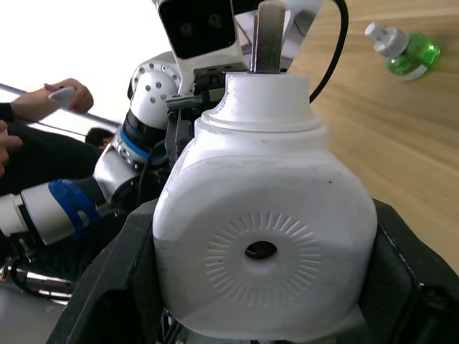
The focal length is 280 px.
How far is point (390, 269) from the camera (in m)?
0.064
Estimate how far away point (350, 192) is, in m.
0.065
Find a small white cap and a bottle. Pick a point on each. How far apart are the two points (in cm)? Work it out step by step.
Small white cap: at (391, 41), depth ≈ 28.1 cm
Bottle: at (410, 54), depth ≈ 28.9 cm
Gap in the image plane ≈ 2.7 cm
Depth gap = 28.9 − 28.1 = 0.8 cm
Distance = √(gap in the image plane² + depth gap²) = √(2.7² + 0.8²) = 2.8 cm
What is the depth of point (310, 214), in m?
0.066
